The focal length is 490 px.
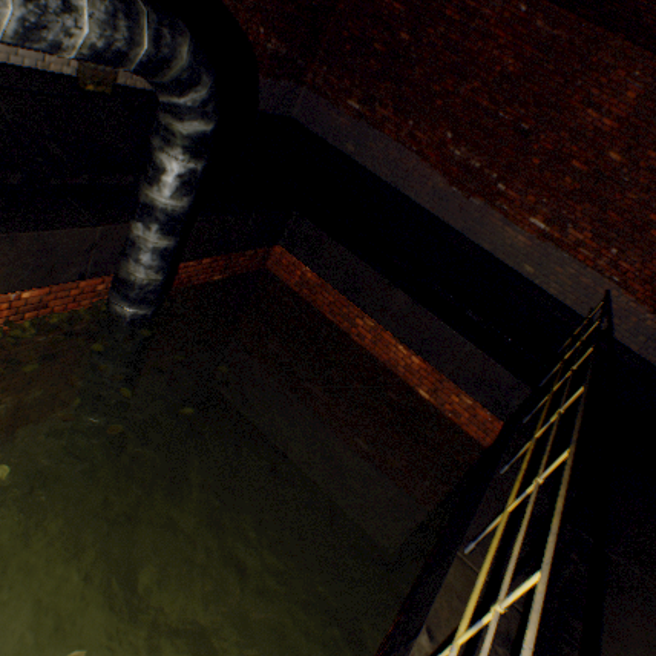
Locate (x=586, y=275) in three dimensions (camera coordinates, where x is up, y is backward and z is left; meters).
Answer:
(0.91, -8.13, -4.41)

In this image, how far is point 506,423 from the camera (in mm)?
6819

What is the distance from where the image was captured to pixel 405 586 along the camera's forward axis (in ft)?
17.6

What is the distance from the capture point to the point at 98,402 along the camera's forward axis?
6.85 metres

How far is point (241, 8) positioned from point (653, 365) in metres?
8.80

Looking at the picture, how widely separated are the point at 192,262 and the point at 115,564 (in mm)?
4691

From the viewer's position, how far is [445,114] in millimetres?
8652

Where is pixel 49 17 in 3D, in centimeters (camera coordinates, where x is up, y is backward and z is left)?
(205, -321, 182)

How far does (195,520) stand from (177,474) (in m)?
0.86

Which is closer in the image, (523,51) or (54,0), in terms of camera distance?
(54,0)

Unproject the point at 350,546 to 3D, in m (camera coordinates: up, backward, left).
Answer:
(-3.93, -9.05, -0.43)

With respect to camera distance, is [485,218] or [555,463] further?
[485,218]

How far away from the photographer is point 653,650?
3765mm

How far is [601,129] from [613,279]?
242cm

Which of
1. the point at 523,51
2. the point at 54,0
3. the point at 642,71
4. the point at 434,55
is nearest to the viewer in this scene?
the point at 54,0

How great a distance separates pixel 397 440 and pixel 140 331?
4.51 metres

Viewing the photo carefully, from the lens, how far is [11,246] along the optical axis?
4.59 m

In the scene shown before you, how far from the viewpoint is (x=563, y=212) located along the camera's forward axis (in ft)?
26.5

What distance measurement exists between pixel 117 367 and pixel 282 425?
384 cm

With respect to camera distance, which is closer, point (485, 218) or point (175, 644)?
point (175, 644)

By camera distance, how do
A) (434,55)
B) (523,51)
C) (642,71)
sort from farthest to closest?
1. (434,55)
2. (523,51)
3. (642,71)

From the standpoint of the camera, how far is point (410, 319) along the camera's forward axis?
7.53 meters

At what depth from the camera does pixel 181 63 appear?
418cm
